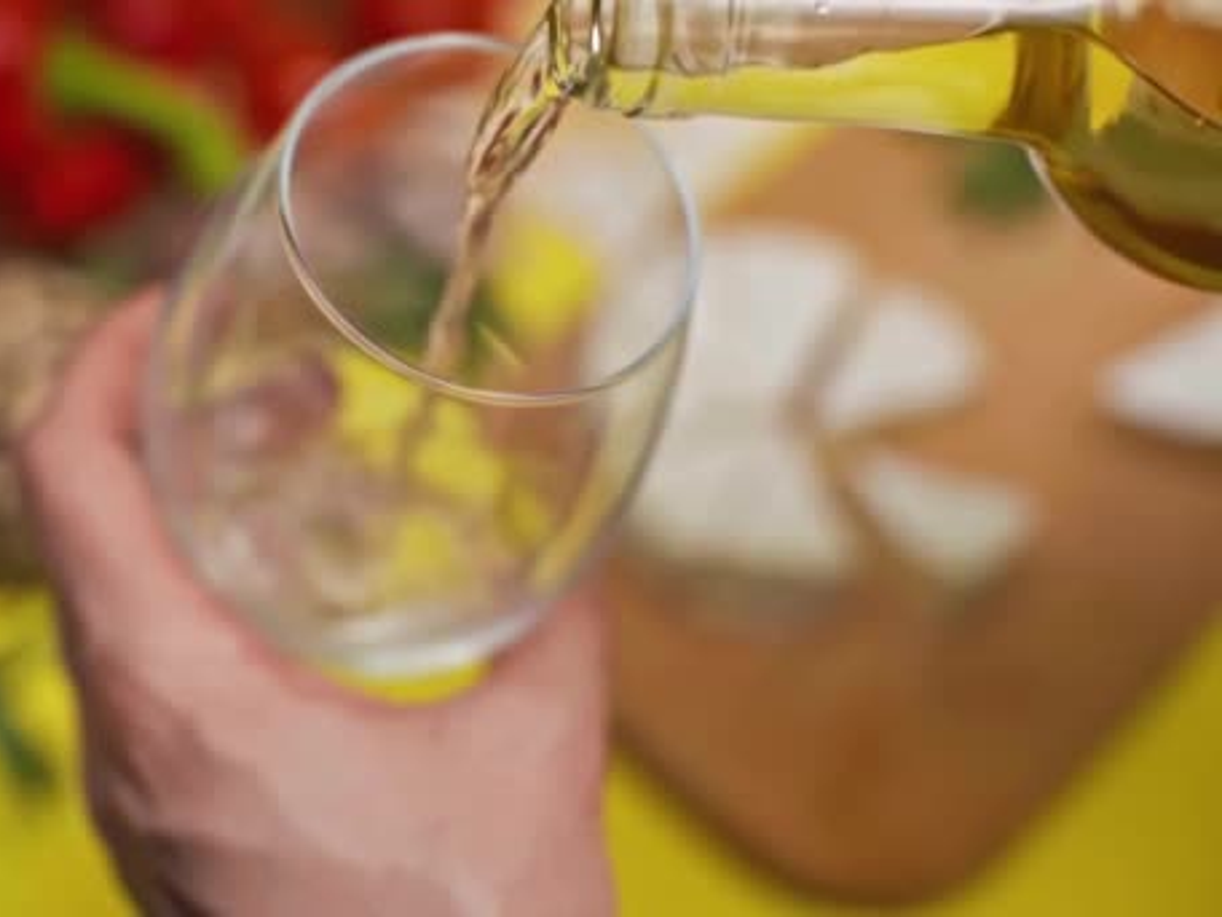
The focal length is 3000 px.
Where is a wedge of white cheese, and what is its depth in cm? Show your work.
Pixel: (746, 508)
Endpoints: (647, 481), (853, 537)
Apparent span = sqrt((853 - 647)^2 + (537 - 481)^2) = 213 px
Physical span ≈ 4.1 cm
Depth = focal length * physical span / apparent span = 3000 * 4.1 / 213 = 57.7 cm
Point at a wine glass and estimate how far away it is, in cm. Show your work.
Pixel: (357, 395)
Endpoints: (288, 647), (518, 52)
Apparent span = sqrt((518 - 288)^2 + (647 - 52)^2) = 638 px
Physical span ≈ 10.1 cm
Depth = focal length * physical span / apparent span = 3000 * 10.1 / 638 = 47.5 cm
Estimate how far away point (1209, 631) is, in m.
0.589
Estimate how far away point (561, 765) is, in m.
0.446
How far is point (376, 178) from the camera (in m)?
0.522
